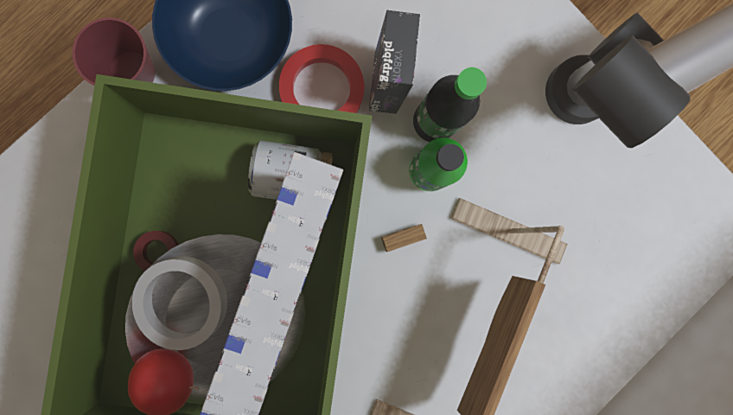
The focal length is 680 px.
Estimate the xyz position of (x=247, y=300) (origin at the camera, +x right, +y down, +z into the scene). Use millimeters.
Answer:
(-109, 86, 622)

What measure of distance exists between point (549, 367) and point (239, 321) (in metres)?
0.481

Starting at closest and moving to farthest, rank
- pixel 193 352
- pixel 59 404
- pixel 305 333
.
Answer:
pixel 59 404 < pixel 193 352 < pixel 305 333

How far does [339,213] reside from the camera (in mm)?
903

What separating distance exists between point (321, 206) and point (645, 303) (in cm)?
53.1

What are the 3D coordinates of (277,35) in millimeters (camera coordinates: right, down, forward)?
(-118, -226, 890)

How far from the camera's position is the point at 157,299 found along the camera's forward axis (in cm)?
78.4

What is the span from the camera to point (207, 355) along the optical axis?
2.700 feet

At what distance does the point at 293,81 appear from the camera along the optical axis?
889 millimetres

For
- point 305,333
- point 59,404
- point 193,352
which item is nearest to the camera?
point 59,404

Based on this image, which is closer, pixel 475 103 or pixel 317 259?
pixel 475 103

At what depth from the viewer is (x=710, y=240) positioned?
0.937 metres

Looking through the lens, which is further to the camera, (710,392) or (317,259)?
(317,259)

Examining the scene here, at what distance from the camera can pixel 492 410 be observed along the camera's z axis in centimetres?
69.4

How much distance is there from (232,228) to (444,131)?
1.001 ft

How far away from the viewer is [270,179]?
2.723 feet

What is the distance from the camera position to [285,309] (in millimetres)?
626

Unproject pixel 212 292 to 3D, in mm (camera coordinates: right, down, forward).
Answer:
(-169, 93, 738)

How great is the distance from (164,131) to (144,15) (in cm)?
87.1

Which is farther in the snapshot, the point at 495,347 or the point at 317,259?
the point at 317,259

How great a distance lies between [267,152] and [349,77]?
0.155 metres

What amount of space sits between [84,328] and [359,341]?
0.340 metres

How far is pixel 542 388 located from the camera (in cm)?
91.2
